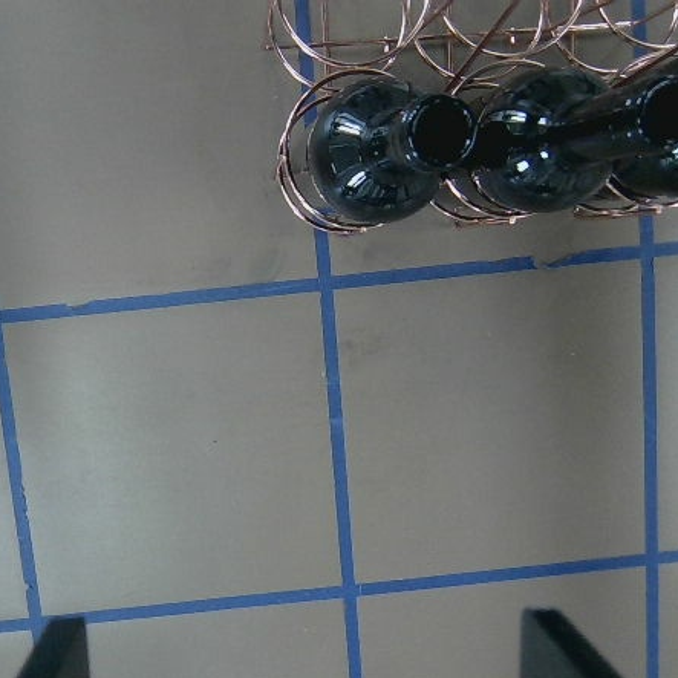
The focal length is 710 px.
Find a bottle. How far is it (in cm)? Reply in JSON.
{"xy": [401, 141], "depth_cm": 26.5}
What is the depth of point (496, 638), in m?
0.556
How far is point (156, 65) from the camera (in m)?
0.493
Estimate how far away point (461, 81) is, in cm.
48.3
